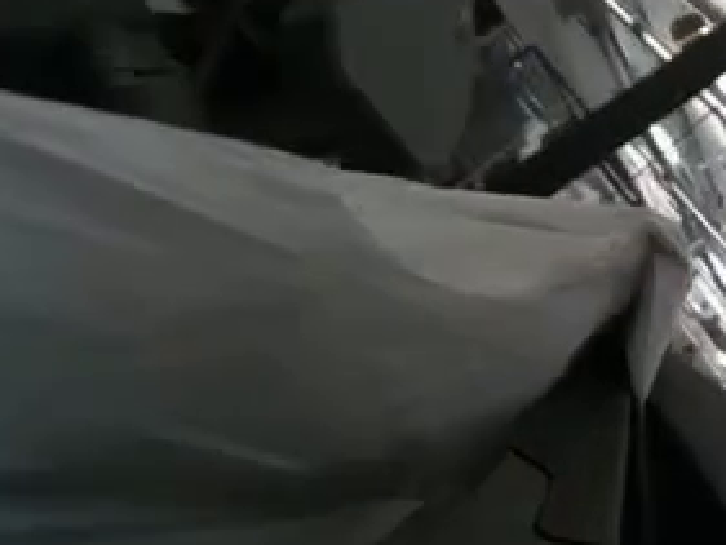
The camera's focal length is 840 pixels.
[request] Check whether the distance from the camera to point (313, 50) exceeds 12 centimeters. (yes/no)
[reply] Yes
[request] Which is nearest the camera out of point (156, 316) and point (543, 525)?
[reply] point (543, 525)
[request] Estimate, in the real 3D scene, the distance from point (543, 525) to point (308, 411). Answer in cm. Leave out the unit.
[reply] 3.8
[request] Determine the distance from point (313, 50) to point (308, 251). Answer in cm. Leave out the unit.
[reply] 13.9
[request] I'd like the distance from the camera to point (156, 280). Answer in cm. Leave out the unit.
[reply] 9.3
